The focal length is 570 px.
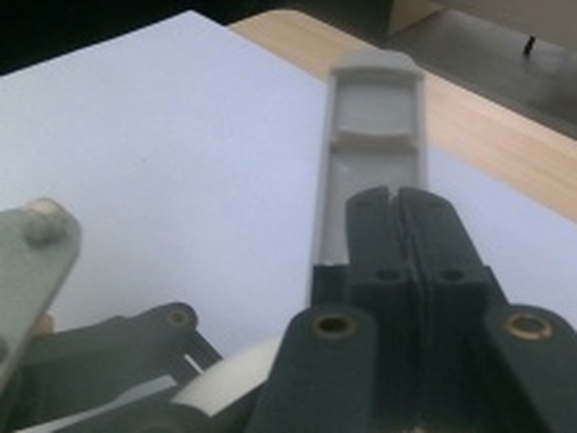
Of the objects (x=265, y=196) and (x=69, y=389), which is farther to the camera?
(x=265, y=196)

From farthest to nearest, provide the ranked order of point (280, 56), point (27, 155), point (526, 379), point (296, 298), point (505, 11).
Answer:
point (505, 11)
point (280, 56)
point (27, 155)
point (296, 298)
point (526, 379)

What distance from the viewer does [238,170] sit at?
0.323m

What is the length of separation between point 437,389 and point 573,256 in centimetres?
22.2

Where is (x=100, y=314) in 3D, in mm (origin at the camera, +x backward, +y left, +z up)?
(-255, 80, -42)

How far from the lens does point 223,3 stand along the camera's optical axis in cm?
89.8

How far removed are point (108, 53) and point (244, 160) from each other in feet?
0.563

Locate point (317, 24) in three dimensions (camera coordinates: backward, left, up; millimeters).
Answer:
(-506, -27, 173)

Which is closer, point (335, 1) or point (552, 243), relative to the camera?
point (552, 243)

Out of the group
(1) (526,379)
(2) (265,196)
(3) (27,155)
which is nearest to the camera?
(1) (526,379)

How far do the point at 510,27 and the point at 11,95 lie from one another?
1261 mm

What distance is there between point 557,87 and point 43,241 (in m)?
1.777

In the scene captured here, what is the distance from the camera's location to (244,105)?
0.371 metres

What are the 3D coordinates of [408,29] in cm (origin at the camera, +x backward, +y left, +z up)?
(-187.9, -40.9, 63.5)

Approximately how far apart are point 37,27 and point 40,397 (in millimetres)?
696

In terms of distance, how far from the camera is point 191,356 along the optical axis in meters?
0.146

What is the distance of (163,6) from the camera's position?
821 mm

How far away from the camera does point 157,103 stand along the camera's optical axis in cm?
37.6

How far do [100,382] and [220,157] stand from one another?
8.42 inches

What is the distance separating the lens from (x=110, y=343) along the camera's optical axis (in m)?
0.132

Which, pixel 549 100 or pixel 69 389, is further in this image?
pixel 549 100

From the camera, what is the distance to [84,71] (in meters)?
0.409

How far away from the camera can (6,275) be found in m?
0.074
